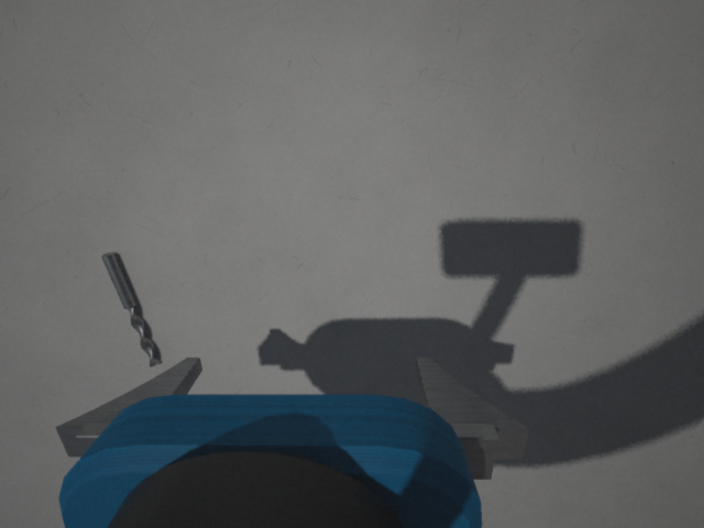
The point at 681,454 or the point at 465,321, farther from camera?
the point at 681,454
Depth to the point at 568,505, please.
10.8 in
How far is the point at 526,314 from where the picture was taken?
8.3 in
